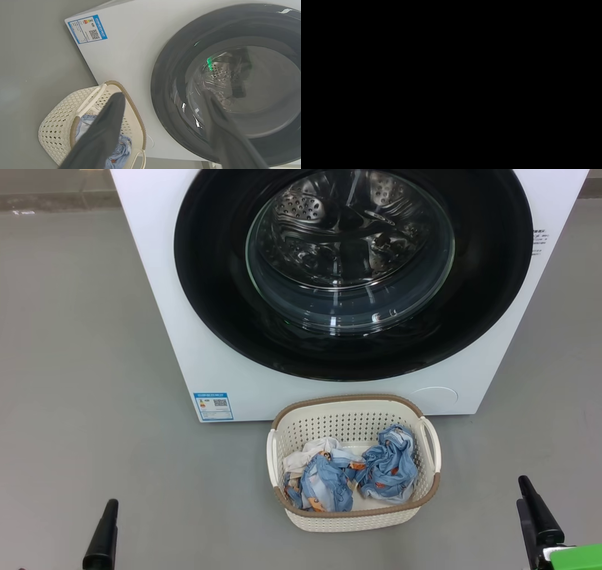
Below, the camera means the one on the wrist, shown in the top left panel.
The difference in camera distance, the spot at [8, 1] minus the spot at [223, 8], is 6 cm.
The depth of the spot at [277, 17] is 33 cm.
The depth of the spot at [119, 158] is 58 cm.
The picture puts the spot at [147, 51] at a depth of 49 cm.
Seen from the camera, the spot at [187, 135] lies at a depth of 58 cm.
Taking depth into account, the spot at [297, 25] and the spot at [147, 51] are 33 cm apart.
